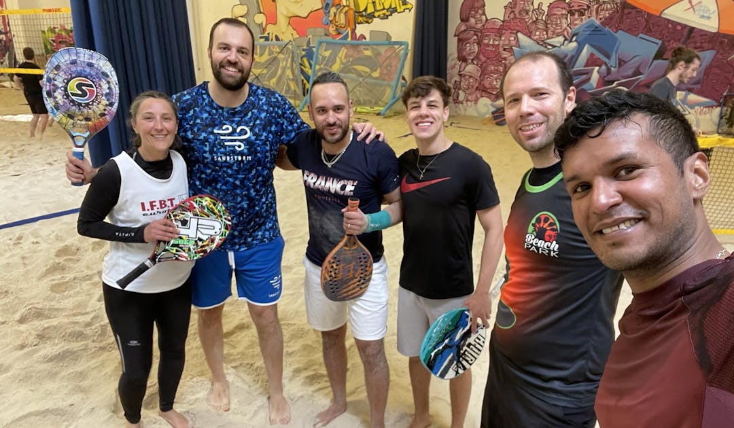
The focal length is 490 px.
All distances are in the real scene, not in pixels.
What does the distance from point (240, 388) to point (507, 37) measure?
872 cm

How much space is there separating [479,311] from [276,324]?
4.16 feet

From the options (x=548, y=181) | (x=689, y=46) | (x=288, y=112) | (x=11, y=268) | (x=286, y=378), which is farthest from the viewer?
(x=689, y=46)

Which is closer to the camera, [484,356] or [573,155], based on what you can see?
[573,155]

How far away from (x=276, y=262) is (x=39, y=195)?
4682 millimetres

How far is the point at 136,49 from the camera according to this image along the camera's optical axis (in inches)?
171

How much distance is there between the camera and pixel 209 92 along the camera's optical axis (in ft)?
8.42

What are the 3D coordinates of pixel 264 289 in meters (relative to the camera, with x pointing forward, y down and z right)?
(2.77, 0.43, -0.58)

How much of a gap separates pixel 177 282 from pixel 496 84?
879cm

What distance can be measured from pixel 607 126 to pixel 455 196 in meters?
1.25

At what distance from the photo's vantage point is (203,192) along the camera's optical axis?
2586 millimetres

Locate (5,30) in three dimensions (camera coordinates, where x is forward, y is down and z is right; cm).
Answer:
(1312, -495, -976)

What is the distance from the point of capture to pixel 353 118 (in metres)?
9.84

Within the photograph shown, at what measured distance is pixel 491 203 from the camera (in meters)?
2.23

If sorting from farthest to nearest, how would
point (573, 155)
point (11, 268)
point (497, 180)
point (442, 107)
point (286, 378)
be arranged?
point (497, 180) > point (11, 268) > point (286, 378) > point (442, 107) > point (573, 155)

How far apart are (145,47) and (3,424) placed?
126 inches

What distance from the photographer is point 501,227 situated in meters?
2.26

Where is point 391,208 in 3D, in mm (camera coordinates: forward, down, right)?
(2426, -25, 121)

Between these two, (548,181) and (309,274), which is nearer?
(548,181)

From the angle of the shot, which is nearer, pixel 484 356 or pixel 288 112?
pixel 288 112

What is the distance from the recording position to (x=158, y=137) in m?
2.27

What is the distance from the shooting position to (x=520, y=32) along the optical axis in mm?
9445

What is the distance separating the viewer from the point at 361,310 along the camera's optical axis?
8.27ft
